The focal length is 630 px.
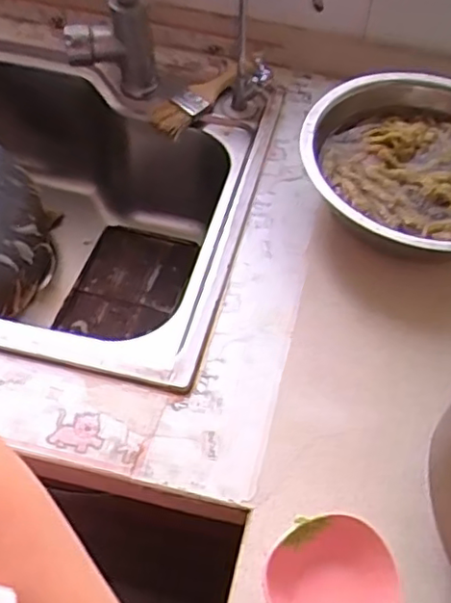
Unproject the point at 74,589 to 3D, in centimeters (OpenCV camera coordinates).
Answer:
(-6.8, 12.9, 29.0)

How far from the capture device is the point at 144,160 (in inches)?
34.02

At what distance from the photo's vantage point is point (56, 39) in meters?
0.82

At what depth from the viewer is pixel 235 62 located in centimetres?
83.1

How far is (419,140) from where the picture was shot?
0.70m

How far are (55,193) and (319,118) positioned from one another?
17.06 inches

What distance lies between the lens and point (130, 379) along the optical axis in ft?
1.83

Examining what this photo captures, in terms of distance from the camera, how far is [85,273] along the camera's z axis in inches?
33.49

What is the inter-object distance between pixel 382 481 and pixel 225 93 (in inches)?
20.24

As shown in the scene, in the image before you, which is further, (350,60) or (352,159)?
(350,60)

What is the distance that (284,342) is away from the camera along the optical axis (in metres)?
0.59

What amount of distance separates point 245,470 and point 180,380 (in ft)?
0.32

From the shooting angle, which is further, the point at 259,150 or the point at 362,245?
the point at 259,150

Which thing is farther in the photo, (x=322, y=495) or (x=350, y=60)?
(x=350, y=60)

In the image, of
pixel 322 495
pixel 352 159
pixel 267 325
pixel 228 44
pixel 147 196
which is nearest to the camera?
pixel 322 495

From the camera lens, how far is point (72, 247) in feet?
2.98

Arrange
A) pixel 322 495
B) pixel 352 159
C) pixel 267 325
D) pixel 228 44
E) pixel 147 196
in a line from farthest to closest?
1. pixel 147 196
2. pixel 228 44
3. pixel 352 159
4. pixel 267 325
5. pixel 322 495

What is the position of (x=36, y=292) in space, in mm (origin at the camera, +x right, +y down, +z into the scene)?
(-248, -12, 844)

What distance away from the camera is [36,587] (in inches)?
11.11

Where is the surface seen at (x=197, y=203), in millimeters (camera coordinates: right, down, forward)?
(-40, -142, 918)

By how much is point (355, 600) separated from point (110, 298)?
0.51 m

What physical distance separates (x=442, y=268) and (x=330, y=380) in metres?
0.19

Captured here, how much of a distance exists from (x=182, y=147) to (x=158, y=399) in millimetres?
387
